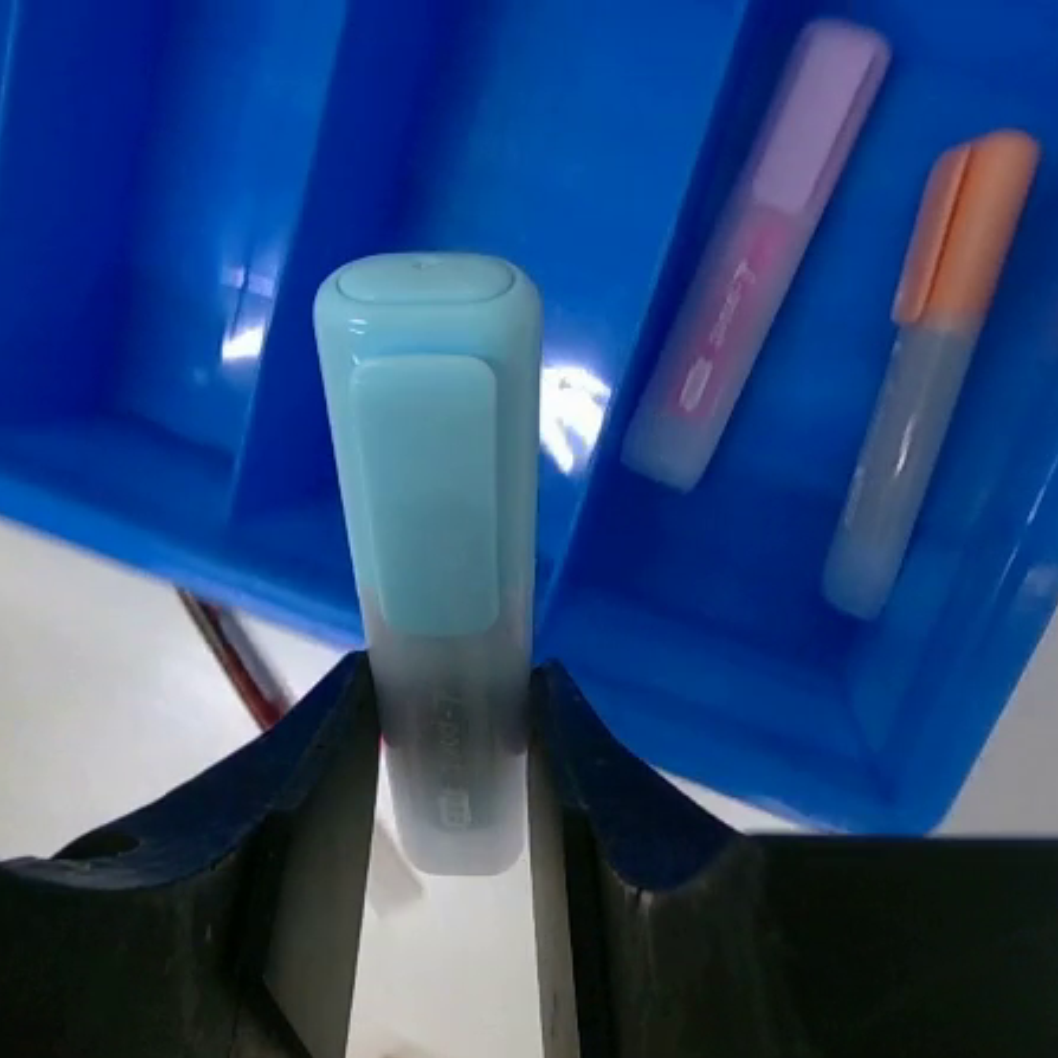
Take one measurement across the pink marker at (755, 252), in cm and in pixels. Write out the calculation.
Actual span ≈ 2.2 cm
Edge pixels: (713, 234), (796, 270)
Apparent span = √((796 - 713)² + (270 - 234)²) = 90 px
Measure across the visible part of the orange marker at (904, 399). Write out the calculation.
Actual span ≈ 11.7 cm
Edge pixels: (835, 604), (995, 134)
Apparent span = √((995 - 835)² + (604 - 134)²) = 496 px
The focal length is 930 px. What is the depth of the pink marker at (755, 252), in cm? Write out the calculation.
Distance = focal length · actual span / apparent span = 930 · 2.2 / 90 = 22.7 cm
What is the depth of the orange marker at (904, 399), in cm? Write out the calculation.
Distance = focal length · actual span / apparent span = 930 · 11.7 / 496 = 21.9 cm
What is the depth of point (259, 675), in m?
0.31
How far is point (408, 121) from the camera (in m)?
0.25
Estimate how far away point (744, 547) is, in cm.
26.0
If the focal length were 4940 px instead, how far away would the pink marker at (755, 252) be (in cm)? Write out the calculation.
Distance = focal length · actual span / apparent span = 4940 · 2.2 / 90 = 120.8 cm
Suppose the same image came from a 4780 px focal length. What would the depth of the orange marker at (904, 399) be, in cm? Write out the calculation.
Distance = focal length · actual span / apparent span = 4780 · 11.7 / 496 = 112.8 cm
